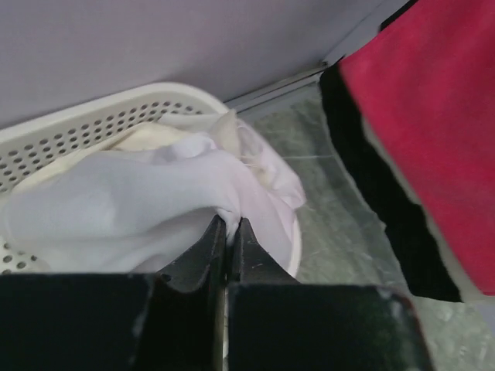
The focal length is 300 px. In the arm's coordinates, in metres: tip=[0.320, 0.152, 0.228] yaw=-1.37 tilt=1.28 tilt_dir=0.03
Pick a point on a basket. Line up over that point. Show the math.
Basket: at (91, 126)
Spot straight below the gripper: (149, 262)
Offset right in the image ≈ -0.078 m
Offset up in the image ≈ 0.108 m
Image right, in the arm's axes = (cos(yaw), sin(yaw)) = (cos(-1.37), sin(-1.37)) = (0.199, -0.980)
Image up, in the arm's axes = (-sin(yaw), cos(yaw)) = (0.980, 0.199)
Move = offset right × image right + offset up × image up = -0.078 × (0.199, -0.980) + 0.108 × (0.980, 0.199) = (0.090, 0.098) m
Target = tip + move = (0.320, 0.152) + (0.090, 0.098) = (0.410, 0.250) m
Length of the move = √(0.090² + 0.098²) = 0.133 m
Lined up before the move (within 0.02 m)? 0.133 ≥ 0.02, so no
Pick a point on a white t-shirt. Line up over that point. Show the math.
White t-shirt: at (131, 203)
Spot straight below the gripper: (149, 262)
Offset right in the image ≈ -0.045 m
Offset up in the image ≈ 0.012 m
Image right, in the arm's axes = (cos(yaw), sin(yaw)) = (cos(-1.37), sin(-1.37)) = (0.199, -0.980)
Image up, in the arm's axes = (-sin(yaw), cos(yaw)) = (0.980, 0.199)
Move = offset right × image right + offset up × image up = -0.045 × (0.199, -0.980) + 0.012 × (0.980, 0.199) = (0.003, 0.046) m
Target = tip + move = (0.320, 0.152) + (0.003, 0.046) = (0.323, 0.198) m
Length of the move = √(0.003² + 0.046²) = 0.046 m
Lined up before the move (within 0.02 m)? 0.046 ≥ 0.02, so no
